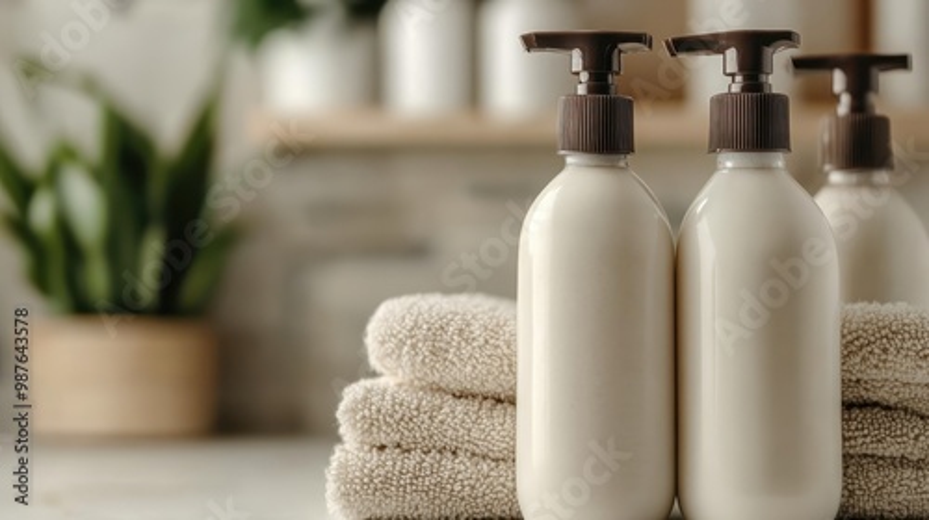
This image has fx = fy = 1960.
- Estimate depth: the green leaf near (x=188, y=192).
- 55.5 inches.
- Wider than 1 inch? I mean the pump dispenser spout near (x=745, y=90). Yes or no?
- Yes.
- Give an estimate of the overall length of the bottle neck near (x=751, y=160).
- Roughly 1.1 inches.
- What gripper opening do I need for the bottle cap near (x=595, y=90)?
- The bottle cap near (x=595, y=90): about 2.0 inches.
- What is the depth value of the pump dispenser spout near (x=745, y=90)?
- About 32.0 inches from the camera.
- Can you estimate how long the pump nozzle near (x=591, y=54) is?
- 2.1 inches end to end.
